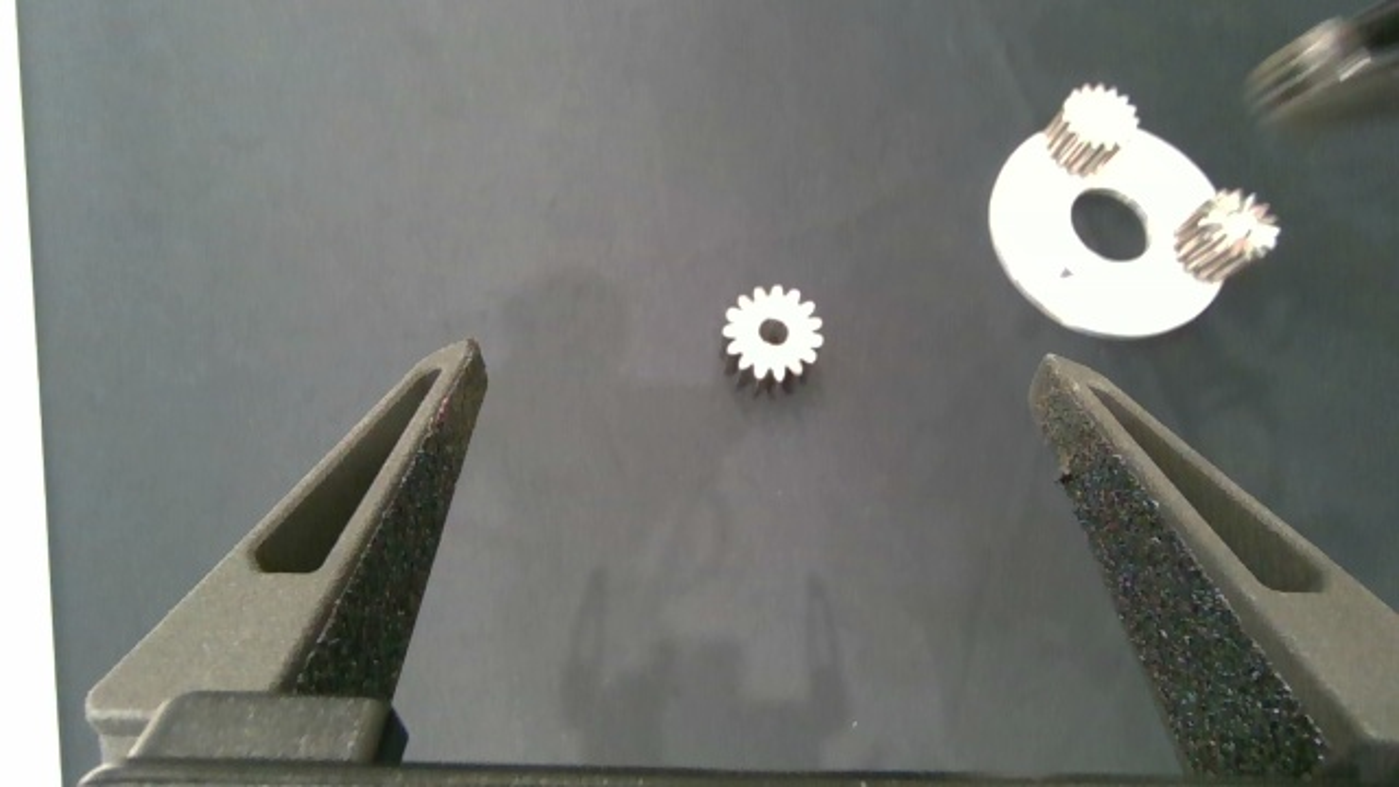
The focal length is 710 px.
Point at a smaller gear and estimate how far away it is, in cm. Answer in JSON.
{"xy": [774, 324], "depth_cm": 36.7}
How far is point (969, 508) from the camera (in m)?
0.368
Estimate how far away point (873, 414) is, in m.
0.381
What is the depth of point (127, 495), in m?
0.352
